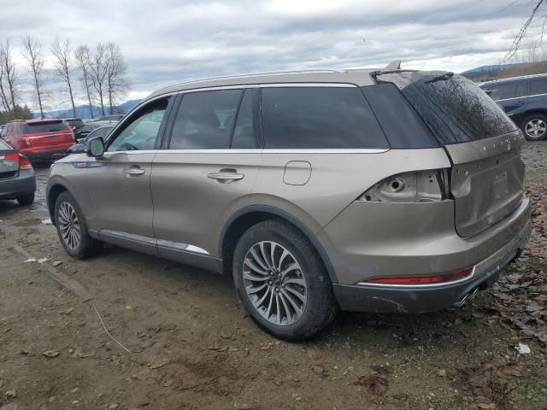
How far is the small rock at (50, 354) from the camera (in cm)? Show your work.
Edges: (42, 354), (59, 354)
True size: about 12.5 cm
Size in the image = 59 - 42 = 17 px
Focal length: about 480 px
Distance from the camera = focal length * true size / size in the image = 480 * 12.5 / 17 = 352.9 cm
